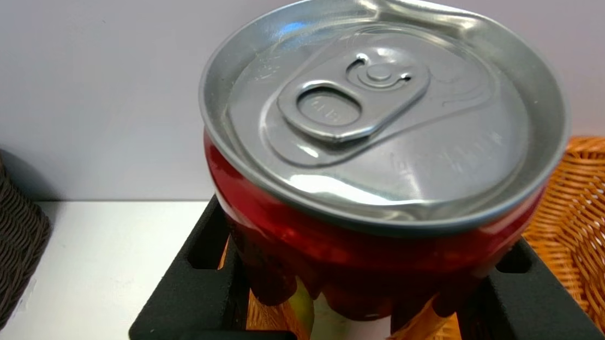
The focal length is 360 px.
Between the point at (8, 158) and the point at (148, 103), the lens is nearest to the point at (148, 103).
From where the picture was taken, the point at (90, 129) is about 301mm away.
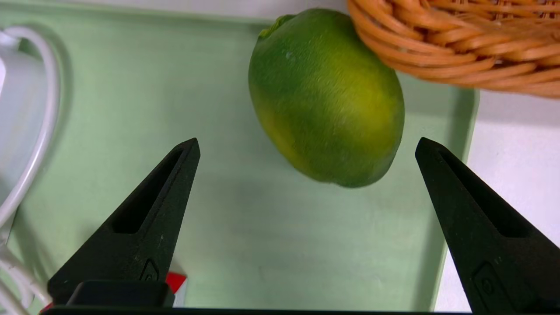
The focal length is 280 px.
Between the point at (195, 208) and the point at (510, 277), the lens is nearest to the point at (510, 277).
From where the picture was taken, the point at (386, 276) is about 183mm away.
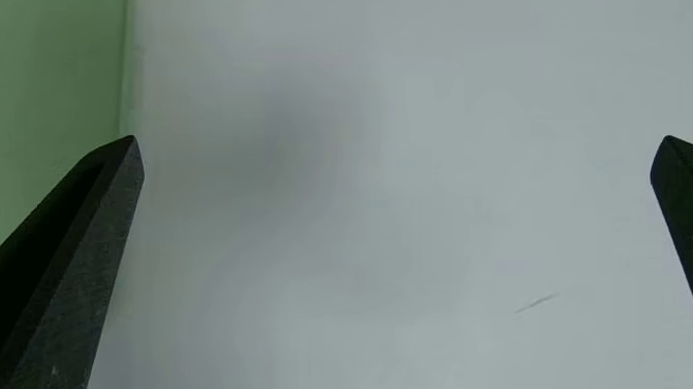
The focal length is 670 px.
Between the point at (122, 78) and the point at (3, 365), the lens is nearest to the point at (3, 365).
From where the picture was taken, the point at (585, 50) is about 344mm away.
